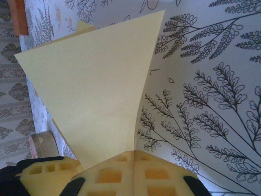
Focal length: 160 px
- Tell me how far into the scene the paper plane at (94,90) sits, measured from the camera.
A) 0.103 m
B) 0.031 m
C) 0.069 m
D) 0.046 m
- A
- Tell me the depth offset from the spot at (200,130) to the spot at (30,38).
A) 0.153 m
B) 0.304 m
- B
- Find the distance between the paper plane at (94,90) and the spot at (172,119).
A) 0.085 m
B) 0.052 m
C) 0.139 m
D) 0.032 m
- B
